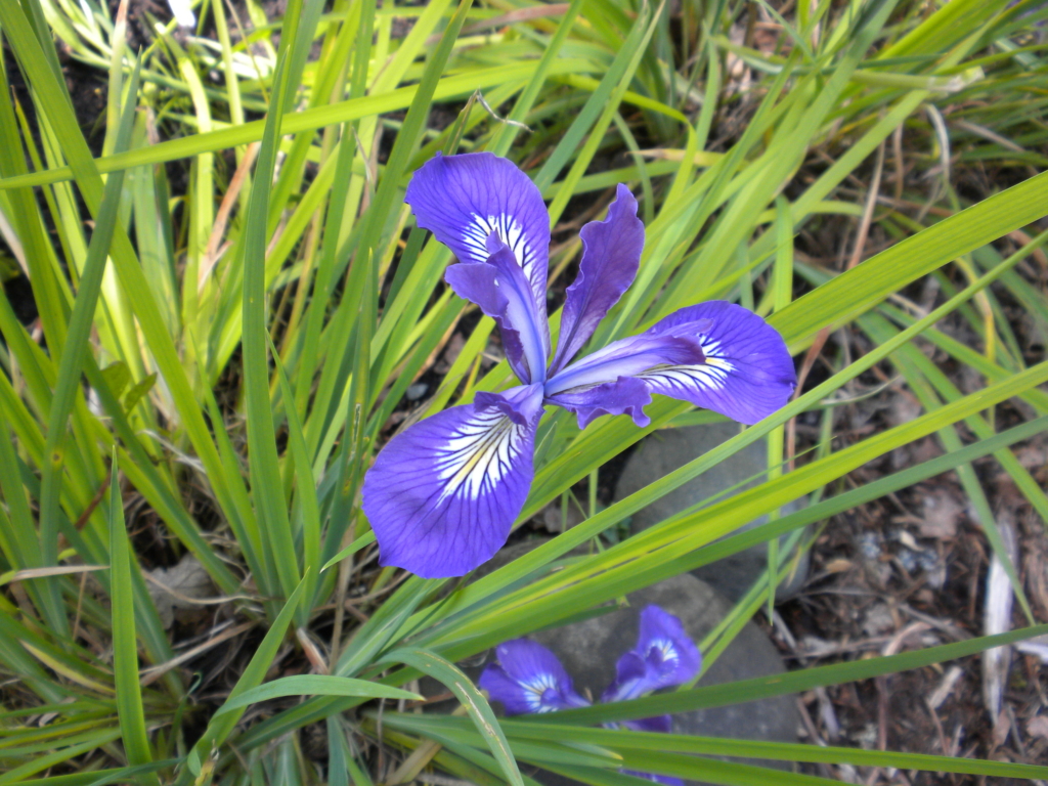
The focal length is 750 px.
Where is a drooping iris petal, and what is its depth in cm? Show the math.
Pixel: (454, 483)
Opposite edges: (386, 563), (538, 385)
Apparent size = √((538 − 386)² + (563 − 385)²) = 234 px
Physical size ≈ 3.9 cm
Distance from the camera = focal length × physical size / apparent size = 750 × 3.9 / 234 = 12.5 cm
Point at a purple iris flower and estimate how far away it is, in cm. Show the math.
Pixel: (494, 433)
Opposite edges: (379, 542), (643, 225)
Apparent size = √((643 − 379)² + (542 − 225)²) = 413 px
Physical size ≈ 7.9 cm
Distance from the camera = focal length × physical size / apparent size = 750 × 7.9 / 413 = 14.3 cm
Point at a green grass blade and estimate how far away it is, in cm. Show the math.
Pixel: (125, 631)
Opposite edges: (115, 453), (135, 762)
Apparent size = √((135 − 115)² + (762 − 453)²) = 310 px
Physical size ≈ 5.5 cm
Distance from the camera = focal length × physical size / apparent size = 750 × 5.5 / 310 = 13.3 cm
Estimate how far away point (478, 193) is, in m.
0.147
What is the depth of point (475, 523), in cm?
12.3
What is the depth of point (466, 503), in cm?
12.6
